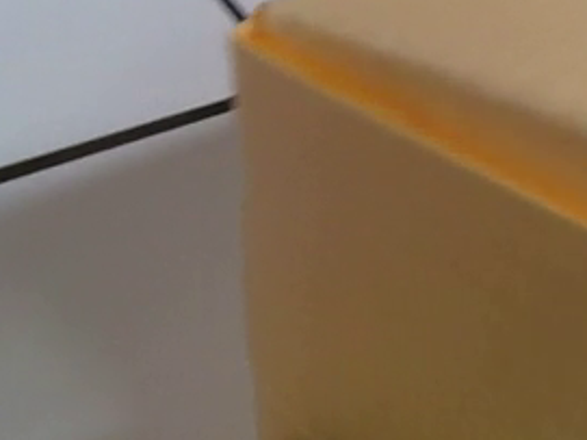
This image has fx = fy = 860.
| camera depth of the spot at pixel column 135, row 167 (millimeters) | 182 |
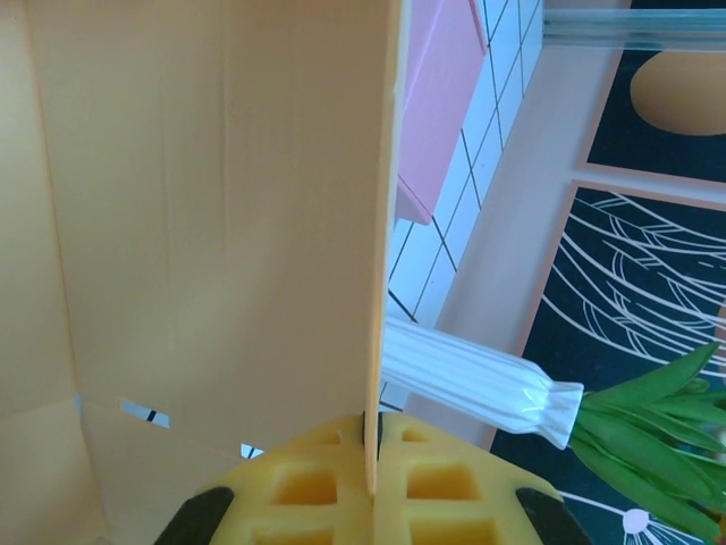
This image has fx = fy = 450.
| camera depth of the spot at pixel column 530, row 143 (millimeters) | 693 |
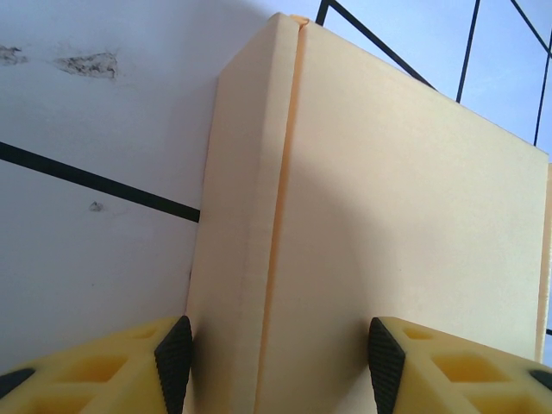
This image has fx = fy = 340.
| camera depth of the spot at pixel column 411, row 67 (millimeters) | 166 |
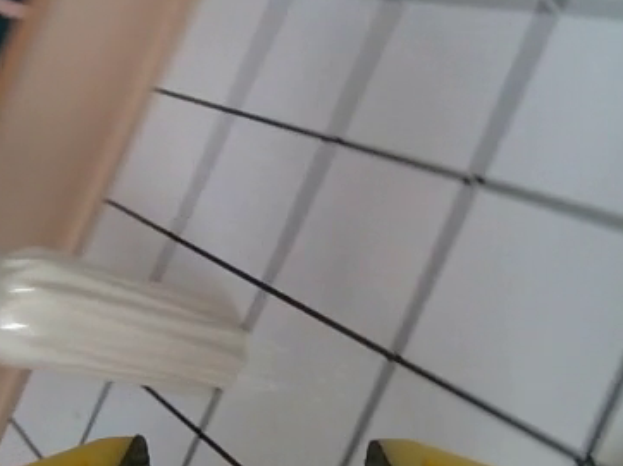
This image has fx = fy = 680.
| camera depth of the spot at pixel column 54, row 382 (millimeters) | 523 |
